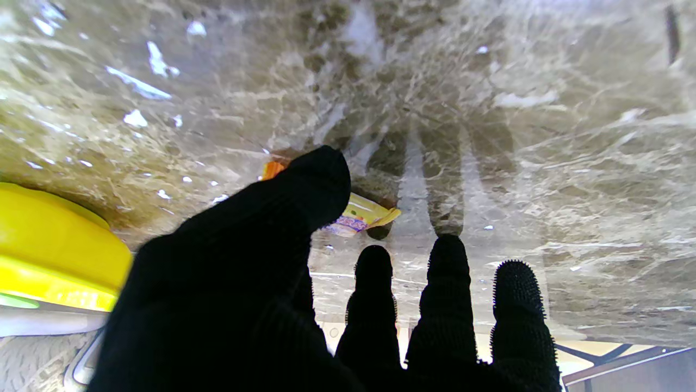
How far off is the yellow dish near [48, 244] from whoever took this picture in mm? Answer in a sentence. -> The depth is 147 mm.
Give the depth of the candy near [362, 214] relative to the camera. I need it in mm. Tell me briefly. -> About 147 mm.
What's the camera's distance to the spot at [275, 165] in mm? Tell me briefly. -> 124 mm or so.
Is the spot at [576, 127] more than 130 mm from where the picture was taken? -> no
